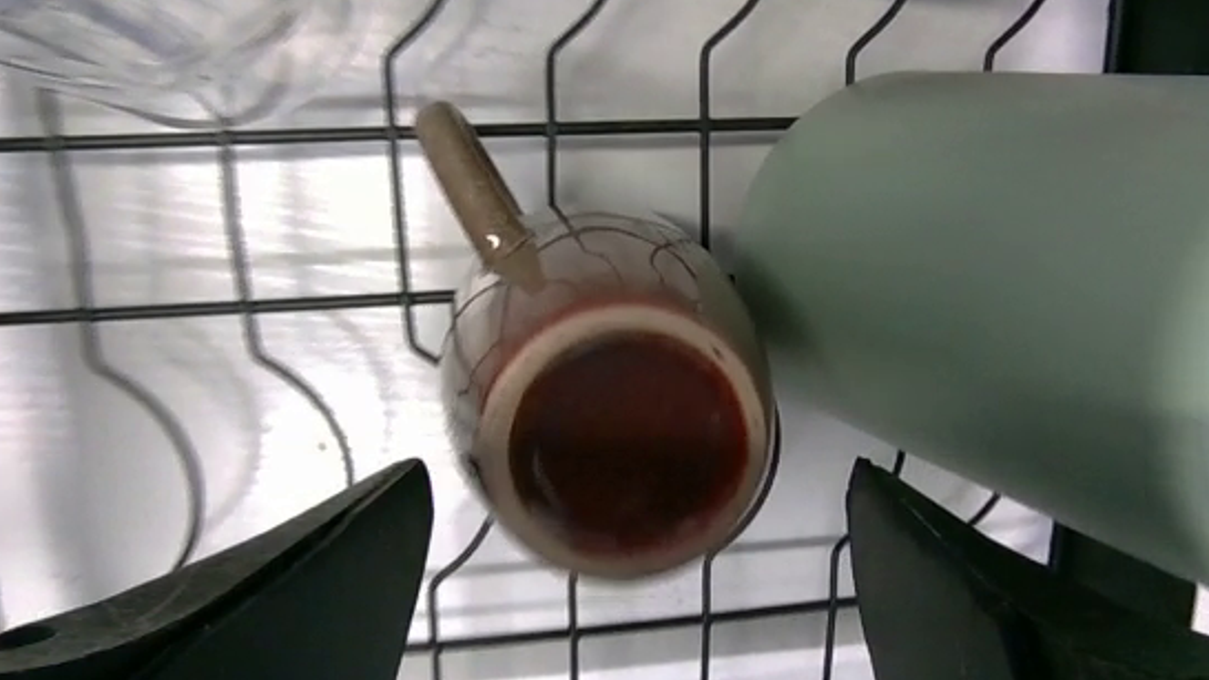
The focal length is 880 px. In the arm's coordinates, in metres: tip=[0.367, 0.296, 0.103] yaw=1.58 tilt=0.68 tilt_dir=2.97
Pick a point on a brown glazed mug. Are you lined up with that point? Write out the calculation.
Brown glazed mug: pixel (607, 388)
Going straight down, the gripper lands at: (635, 486)
Gap right in the image: about -0.006 m
Gap up in the image: about 0.022 m
Image right, in the arm's axes = (cos(yaw), sin(yaw)) = (cos(1.58), sin(1.58)) = (-0.009, 1.000)
Image up, in the arm's axes = (-sin(yaw), cos(yaw)) = (-1.000, -0.009)
Move = gap right * image right + gap up * image up = -0.006 * (-0.009, 1.000) + 0.022 * (-1.000, -0.009) = (-0.022, -0.006) m
Target = tip + move = (0.367, 0.296) + (-0.022, -0.006) = (0.345, 0.290) m
Length of the move = sqrt((-0.022)^2 + (-0.006)^2) = 0.023 m
Lined up (within 0.02 m)? 0.023 >= 0.02, so no
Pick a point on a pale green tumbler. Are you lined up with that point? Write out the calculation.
Pale green tumbler: pixel (1075, 289)
Going straight down, the gripper lands at: (635, 486)
Gap right in the image: about 0.047 m
Gap up in the image: about 0.038 m
Image right, in the arm's axes = (cos(yaw), sin(yaw)) = (cos(1.58), sin(1.58)) = (-0.009, 1.000)
Image up, in the arm's axes = (-sin(yaw), cos(yaw)) = (-1.000, -0.009)
Move = gap right * image right + gap up * image up = 0.047 * (-0.009, 1.000) + 0.038 * (-1.000, -0.009) = (-0.038, 0.047) m
Target = tip + move = (0.367, 0.296) + (-0.038, 0.047) = (0.329, 0.343) m
Length of the move = sqrt((-0.038)^2 + 0.047^2) = 0.060 m
Lined up (within 0.02 m)? 0.060 >= 0.02, so no
